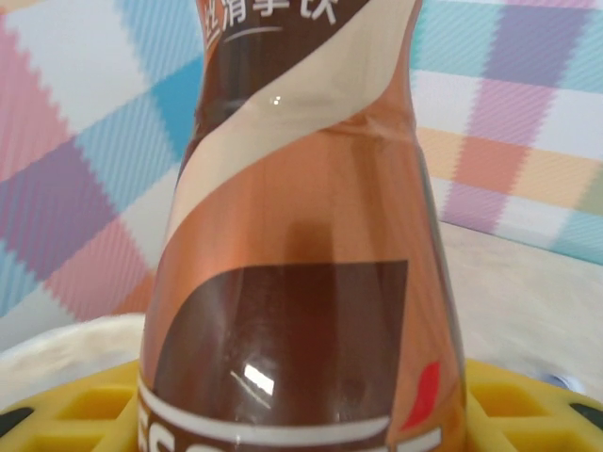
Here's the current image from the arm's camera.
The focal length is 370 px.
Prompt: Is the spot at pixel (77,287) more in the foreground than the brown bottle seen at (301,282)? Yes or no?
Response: no

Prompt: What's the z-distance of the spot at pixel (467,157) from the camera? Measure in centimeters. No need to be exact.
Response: 57 centimeters from the camera.

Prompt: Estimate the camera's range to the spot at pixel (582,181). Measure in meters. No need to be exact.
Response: That's 0.51 meters.

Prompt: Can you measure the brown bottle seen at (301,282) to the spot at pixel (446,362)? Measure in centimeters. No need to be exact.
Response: 3 centimeters or so.

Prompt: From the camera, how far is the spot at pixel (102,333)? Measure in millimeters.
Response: It's about 217 millimeters away.

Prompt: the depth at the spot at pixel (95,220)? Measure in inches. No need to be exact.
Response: It's about 13 inches away.

